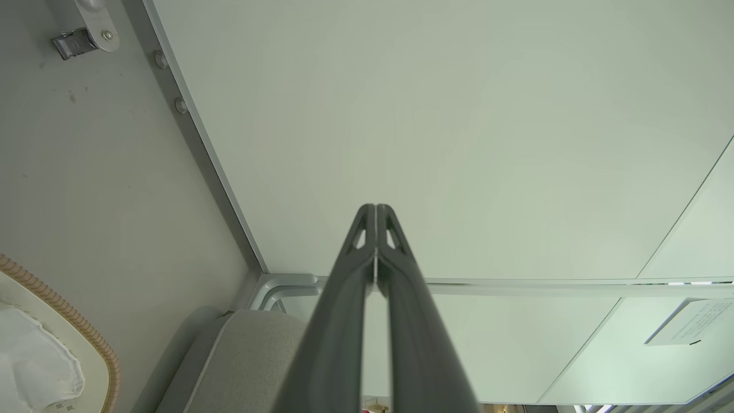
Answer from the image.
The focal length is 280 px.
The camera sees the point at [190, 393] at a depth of 53.3 cm.
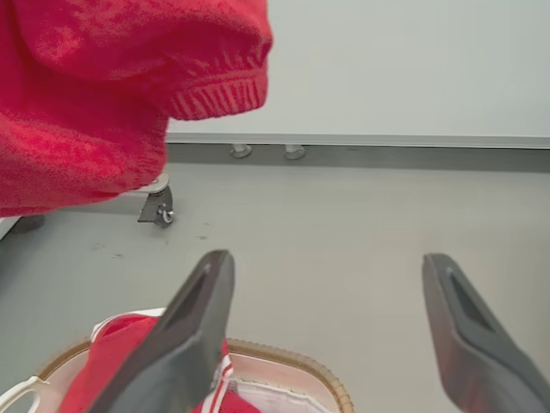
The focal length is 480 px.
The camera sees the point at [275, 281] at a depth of 66.2 cm.
